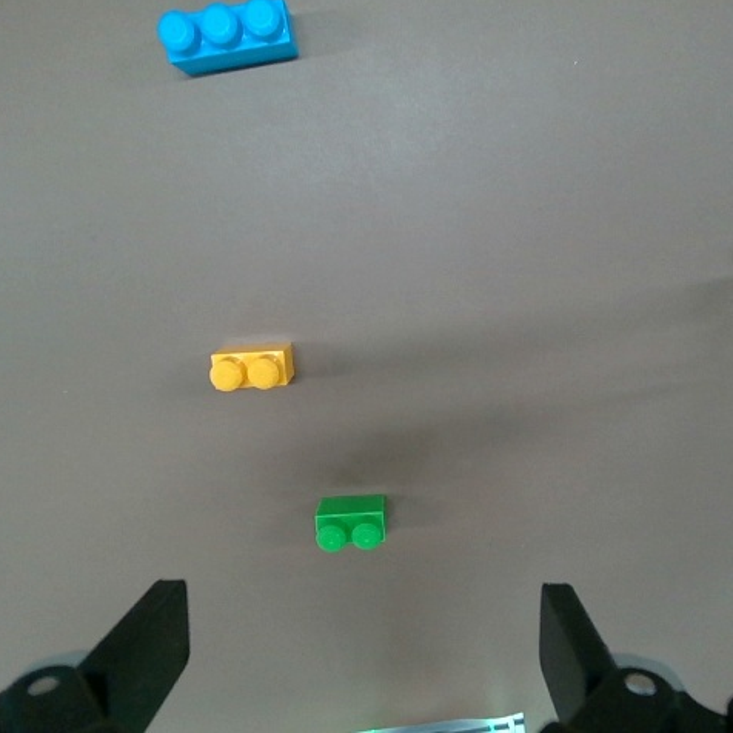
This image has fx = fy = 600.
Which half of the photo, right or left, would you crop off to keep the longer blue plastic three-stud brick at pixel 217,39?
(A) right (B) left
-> A
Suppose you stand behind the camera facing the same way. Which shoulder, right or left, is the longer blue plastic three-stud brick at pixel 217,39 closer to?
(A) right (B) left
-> B
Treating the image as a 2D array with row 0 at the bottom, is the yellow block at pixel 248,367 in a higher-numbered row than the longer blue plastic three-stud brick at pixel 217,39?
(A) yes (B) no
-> B
